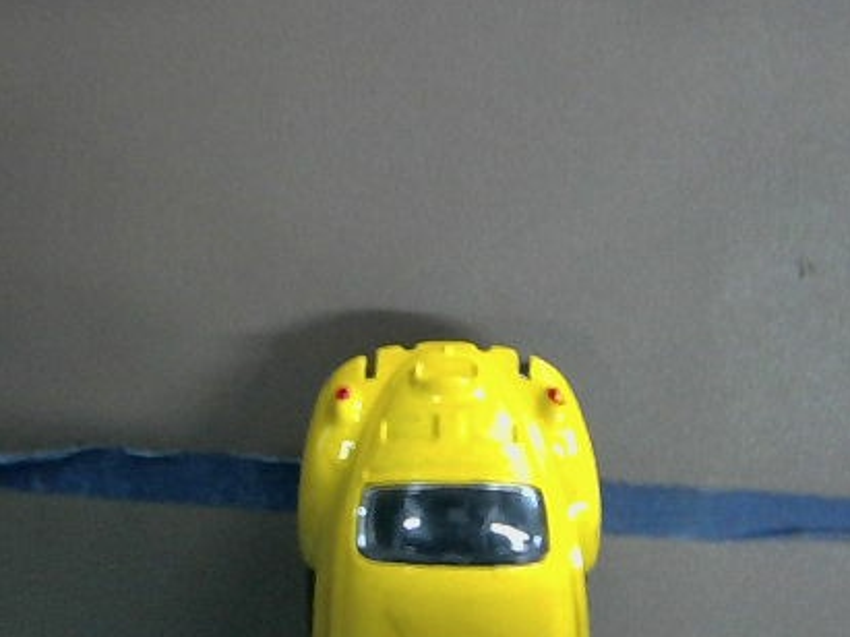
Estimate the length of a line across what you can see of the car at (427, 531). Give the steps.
Real size ~ 4.6 cm
Opposite edges: (299, 527), (600, 537)
Size in the image = sqrt((600 - 299)**2 + (537 - 527)**2) = 301 px
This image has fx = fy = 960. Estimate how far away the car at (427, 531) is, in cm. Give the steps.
Distance from the camera = focal length * real size / size in the image = 960 * 4.6 / 301 = 14.7 cm
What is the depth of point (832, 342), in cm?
17.8
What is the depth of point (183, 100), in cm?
17.9
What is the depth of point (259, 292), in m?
0.180
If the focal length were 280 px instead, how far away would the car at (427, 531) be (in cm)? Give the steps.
Distance from the camera = focal length * real size / size in the image = 280 * 4.6 / 301 = 4.3 cm
